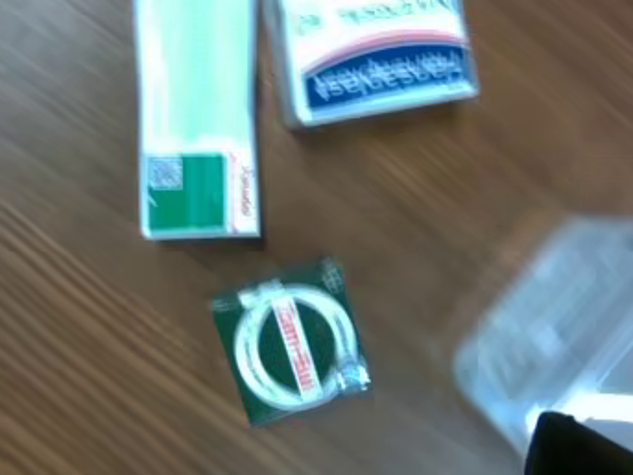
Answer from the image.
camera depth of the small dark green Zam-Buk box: 27 centimeters
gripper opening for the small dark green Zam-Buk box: 6 centimeters
